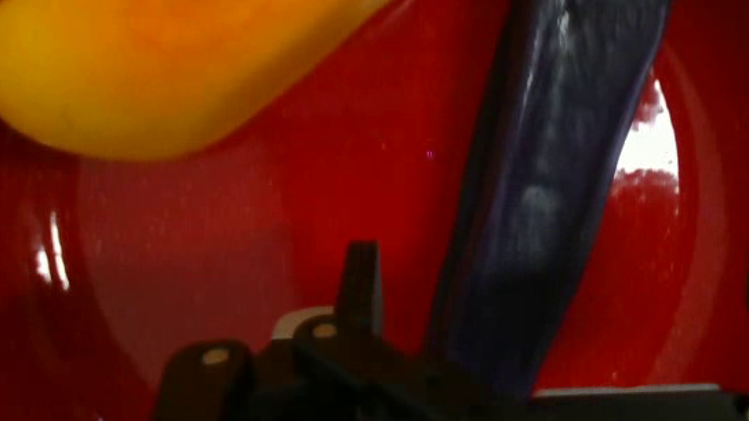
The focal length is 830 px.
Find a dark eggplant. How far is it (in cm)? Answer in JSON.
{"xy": [578, 108], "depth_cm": 20.6}
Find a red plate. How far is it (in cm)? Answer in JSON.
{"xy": [331, 178], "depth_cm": 23.8}
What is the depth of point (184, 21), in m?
0.185
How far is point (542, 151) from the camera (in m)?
0.206
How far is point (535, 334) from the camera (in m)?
0.212
